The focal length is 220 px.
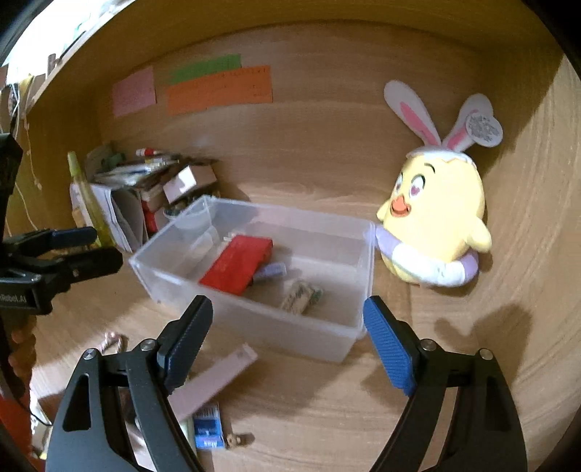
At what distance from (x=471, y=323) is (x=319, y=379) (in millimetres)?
215

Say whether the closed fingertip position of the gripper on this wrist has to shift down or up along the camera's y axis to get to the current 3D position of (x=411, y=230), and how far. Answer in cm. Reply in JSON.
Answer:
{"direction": "up", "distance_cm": 4.8}

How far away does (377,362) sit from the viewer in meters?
0.195

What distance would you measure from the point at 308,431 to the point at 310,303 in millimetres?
146

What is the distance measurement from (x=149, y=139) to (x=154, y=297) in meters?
0.334

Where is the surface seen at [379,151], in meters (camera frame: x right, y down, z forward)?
(0.144, -0.138, 0.307)

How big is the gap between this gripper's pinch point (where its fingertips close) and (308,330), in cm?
5.7

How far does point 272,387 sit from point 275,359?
3.1cm

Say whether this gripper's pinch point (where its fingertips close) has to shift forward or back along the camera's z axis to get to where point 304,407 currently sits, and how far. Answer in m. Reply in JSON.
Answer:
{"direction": "forward", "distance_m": 0.035}

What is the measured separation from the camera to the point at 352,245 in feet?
0.972

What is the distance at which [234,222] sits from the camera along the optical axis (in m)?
0.341

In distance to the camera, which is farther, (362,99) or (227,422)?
(362,99)

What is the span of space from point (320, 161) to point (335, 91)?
0.118m

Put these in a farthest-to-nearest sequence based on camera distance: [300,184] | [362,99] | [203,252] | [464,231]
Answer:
[300,184] → [203,252] → [362,99] → [464,231]

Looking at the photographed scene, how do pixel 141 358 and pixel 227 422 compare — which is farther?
pixel 227 422

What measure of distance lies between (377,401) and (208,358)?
0.583ft

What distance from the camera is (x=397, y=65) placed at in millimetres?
217

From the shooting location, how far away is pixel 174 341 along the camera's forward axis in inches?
2.79

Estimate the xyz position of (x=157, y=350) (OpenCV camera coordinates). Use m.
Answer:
(-0.048, 0.041, 0.066)

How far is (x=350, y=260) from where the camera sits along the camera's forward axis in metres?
0.308

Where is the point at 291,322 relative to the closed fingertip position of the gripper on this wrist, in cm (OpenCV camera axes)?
(0.3, 2.6, 3.7)

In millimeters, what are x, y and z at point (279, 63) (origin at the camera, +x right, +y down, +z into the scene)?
(-11, -265, 259)

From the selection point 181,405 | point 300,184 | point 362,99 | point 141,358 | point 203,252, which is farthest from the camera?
point 300,184

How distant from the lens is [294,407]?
0.540 ft

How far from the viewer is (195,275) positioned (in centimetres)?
30.6

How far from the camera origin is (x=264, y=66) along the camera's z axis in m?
0.266

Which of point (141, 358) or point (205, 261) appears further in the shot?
point (205, 261)
